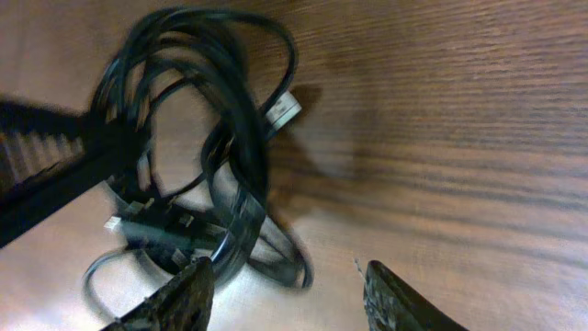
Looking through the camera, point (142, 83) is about 13.4 centimeters away.
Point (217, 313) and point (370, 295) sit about 14.6 centimeters from each other.
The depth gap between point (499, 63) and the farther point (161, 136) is 9.6 centimeters.
